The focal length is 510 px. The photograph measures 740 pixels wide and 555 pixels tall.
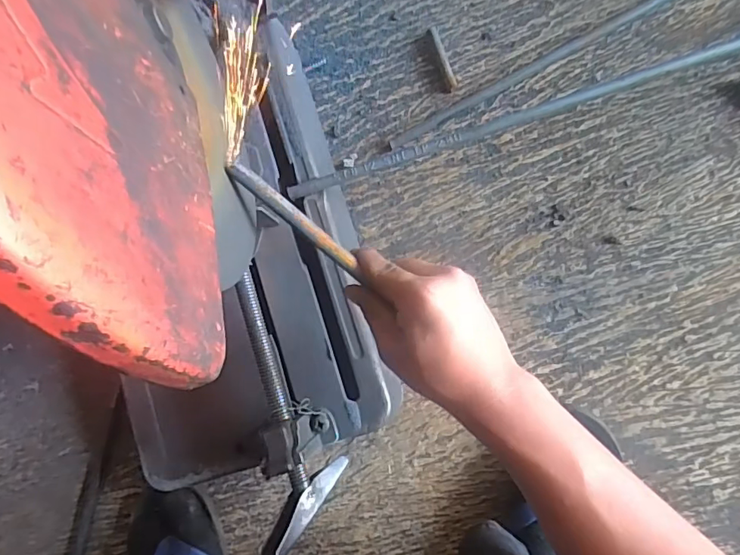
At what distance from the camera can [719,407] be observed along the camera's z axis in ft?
1.62

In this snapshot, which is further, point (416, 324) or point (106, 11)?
point (416, 324)

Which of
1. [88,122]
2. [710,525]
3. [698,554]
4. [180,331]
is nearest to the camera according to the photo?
[88,122]

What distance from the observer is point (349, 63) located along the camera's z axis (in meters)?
0.56

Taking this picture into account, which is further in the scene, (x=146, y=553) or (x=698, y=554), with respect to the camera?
(x=146, y=553)

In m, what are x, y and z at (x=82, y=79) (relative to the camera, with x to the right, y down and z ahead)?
(-0.090, -0.062, 0.160)

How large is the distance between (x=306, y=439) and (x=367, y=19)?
44.9 cm

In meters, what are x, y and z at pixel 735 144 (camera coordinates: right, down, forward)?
(0.360, -0.131, 0.502)

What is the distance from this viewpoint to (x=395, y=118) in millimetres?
554

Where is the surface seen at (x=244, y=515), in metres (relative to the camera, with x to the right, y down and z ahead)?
(-0.135, 0.255, 0.547)

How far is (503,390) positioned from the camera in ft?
1.00

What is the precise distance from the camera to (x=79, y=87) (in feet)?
0.52

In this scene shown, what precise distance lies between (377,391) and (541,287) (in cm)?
20.0

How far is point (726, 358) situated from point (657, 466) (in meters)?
0.12

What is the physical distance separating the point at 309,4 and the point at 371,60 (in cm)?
10.0

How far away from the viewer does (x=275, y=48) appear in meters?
0.50

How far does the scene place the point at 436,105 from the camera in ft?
1.79

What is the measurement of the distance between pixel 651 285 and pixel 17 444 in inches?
28.01

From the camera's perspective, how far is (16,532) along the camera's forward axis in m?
0.58

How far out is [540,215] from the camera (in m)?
0.53

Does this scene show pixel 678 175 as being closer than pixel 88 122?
No

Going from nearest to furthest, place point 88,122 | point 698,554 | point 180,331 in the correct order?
1. point 88,122
2. point 180,331
3. point 698,554

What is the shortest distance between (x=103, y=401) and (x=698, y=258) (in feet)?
2.10
